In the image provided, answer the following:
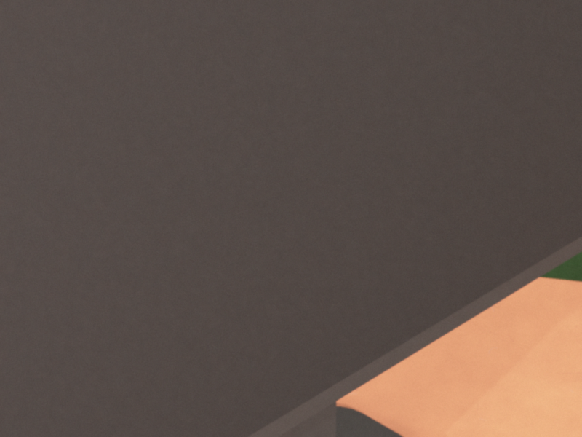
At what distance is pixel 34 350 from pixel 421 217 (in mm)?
229

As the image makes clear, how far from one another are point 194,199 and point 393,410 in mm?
322

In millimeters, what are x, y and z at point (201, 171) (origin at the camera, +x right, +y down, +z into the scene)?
(-36, -19, 638)

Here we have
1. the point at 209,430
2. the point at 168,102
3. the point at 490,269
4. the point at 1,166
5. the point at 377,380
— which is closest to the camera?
the point at 1,166

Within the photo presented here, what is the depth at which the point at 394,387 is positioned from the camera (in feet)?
3.095

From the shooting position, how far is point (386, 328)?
30.47 inches

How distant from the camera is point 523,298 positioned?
40.48 inches

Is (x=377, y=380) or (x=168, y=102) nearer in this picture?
(x=168, y=102)

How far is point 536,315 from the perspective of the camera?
1012mm

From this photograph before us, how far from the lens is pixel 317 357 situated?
74.1cm

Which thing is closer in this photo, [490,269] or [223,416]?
[223,416]

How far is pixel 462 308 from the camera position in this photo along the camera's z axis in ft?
2.686

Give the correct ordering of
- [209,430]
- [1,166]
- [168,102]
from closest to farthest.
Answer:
1. [1,166]
2. [168,102]
3. [209,430]

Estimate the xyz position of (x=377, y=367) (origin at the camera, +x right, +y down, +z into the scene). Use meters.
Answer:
(0.043, 0.073, 0.782)

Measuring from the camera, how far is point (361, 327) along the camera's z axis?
0.758 metres

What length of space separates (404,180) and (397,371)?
24.4cm

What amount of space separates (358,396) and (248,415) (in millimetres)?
225

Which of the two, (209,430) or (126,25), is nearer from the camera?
(126,25)

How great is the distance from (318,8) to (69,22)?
13.0 centimetres

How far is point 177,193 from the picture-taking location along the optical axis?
2.074 feet

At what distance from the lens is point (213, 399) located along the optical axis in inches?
27.41

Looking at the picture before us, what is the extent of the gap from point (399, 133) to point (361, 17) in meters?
0.070

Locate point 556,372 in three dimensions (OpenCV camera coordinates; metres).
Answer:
(0.160, 0.092, 0.957)
